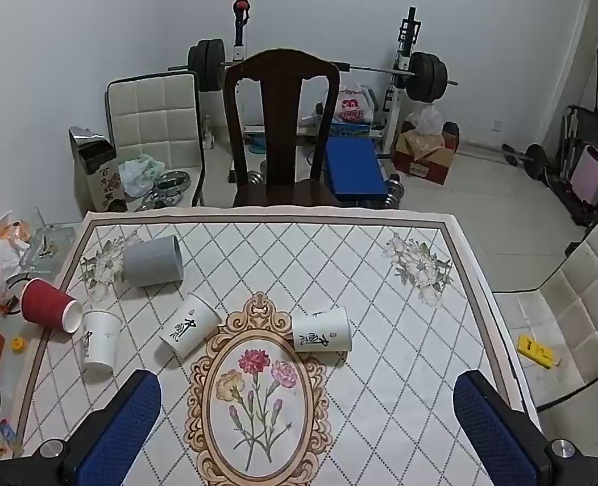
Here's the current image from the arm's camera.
Depth estimate for the point at (279, 357), please. In cm, please. Reply in plain English.
Somewhere near 52.1 cm.
Q: distance between the point at (450, 129) and the point at (480, 103)? In cm, please. Reply in plain English.
43.8 cm or so.
does the camera sit more than 130 cm from the point at (256, 119)
Yes.
please estimate depth for the point at (284, 415)
In cm, please. Reply in plain English.
The camera is 45.5 cm from the point at (284, 415).
